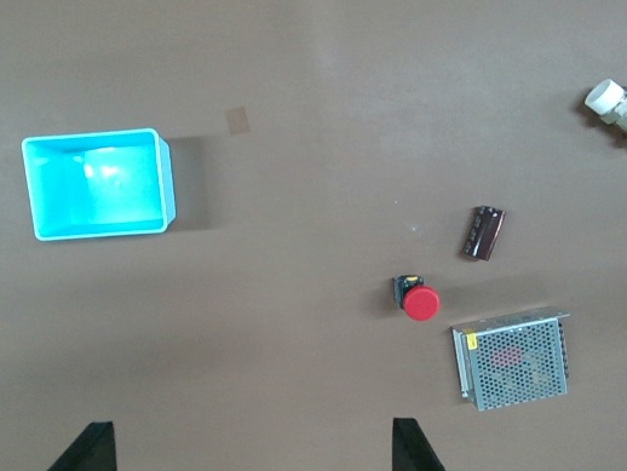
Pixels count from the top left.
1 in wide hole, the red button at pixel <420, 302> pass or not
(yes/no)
no
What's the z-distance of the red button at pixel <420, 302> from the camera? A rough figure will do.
approximately 51 cm
